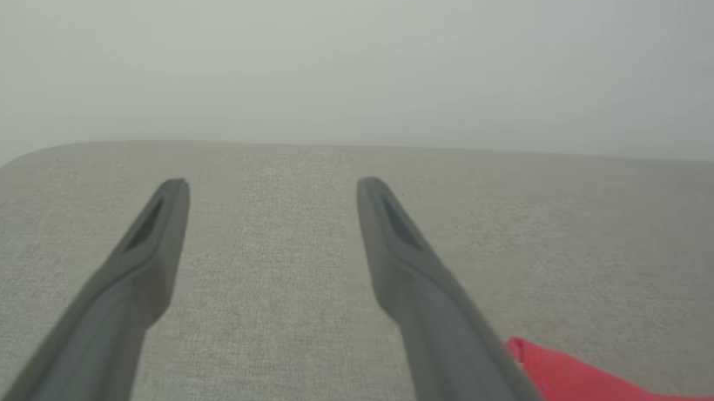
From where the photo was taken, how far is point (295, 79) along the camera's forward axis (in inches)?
24.01

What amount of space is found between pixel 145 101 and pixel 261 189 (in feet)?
1.143

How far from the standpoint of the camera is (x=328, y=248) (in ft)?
1.100

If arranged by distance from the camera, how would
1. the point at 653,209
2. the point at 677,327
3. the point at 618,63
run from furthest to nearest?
the point at 618,63 > the point at 653,209 > the point at 677,327

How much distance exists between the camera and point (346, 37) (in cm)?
58.2

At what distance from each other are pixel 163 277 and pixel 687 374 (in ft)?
1.039

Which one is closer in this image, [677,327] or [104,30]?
[677,327]

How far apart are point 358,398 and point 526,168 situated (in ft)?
1.084

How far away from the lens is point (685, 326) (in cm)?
30.9

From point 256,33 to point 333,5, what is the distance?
113 millimetres

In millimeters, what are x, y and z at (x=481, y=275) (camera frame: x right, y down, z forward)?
(87, 52, 326)

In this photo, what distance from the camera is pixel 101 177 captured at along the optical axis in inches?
15.70

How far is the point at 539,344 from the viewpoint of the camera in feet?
0.931

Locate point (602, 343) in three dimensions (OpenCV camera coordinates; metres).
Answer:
(0.149, 0.087, 0.290)

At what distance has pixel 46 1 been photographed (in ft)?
1.690

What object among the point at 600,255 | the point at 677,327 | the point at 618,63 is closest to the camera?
the point at 677,327

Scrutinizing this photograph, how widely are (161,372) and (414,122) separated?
519 millimetres

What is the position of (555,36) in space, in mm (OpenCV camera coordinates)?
(271, -226, 607)

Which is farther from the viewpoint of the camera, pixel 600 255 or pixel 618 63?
pixel 618 63

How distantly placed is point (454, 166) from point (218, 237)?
0.264 meters

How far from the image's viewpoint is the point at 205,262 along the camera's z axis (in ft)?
1.012

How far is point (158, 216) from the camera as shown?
0.268ft

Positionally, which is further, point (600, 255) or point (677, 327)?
point (600, 255)
